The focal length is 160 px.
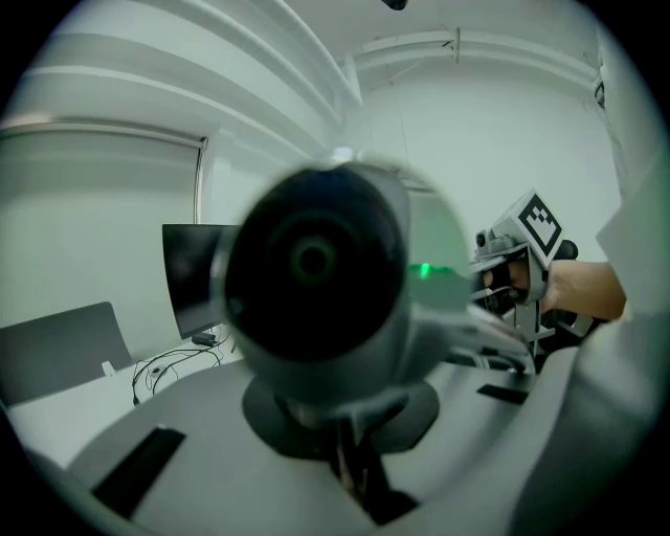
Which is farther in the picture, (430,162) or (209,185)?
(430,162)

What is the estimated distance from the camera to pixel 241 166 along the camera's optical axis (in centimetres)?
71.2

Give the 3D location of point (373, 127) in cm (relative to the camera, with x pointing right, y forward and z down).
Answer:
(35.5, 119.1, -132.1)

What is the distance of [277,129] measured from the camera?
2.838ft

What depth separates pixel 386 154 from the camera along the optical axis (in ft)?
3.89

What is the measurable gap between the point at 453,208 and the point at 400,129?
85.9 cm

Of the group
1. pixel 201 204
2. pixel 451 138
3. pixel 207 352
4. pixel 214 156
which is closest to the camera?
pixel 207 352

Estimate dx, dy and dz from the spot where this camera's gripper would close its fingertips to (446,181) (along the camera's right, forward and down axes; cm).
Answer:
(87.0, 90.6, -72.6)

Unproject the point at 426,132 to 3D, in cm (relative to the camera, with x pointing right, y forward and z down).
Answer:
(78.2, 100.5, -115.5)

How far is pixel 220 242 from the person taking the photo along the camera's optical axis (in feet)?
1.55

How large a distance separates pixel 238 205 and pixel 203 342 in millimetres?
667

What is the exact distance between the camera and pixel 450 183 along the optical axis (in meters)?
1.00

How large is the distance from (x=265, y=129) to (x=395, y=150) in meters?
1.05

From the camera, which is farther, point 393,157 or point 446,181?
point 393,157

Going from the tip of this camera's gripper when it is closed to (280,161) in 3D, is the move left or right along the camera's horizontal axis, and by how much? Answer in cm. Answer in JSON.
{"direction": "left", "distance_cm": 39.4}

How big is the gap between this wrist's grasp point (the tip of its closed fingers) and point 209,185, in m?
0.90

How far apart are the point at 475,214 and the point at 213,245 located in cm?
160.4

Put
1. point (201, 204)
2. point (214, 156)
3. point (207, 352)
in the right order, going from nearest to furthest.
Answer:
point (207, 352) < point (214, 156) < point (201, 204)

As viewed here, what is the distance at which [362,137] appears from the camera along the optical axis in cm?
124.8

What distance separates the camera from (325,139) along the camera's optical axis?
48.64 inches

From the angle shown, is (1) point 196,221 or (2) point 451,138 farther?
(2) point 451,138

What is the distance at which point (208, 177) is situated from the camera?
1.970 feet

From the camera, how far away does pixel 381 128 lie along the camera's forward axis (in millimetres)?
1161

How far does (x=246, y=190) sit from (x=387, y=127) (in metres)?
1.35

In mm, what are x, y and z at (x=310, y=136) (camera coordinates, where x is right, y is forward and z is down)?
(-201, 1038, -1029)

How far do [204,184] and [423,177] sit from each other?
147.3cm

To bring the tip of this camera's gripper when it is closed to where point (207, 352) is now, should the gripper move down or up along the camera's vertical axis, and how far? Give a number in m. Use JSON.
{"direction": "down", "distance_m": 0.268}
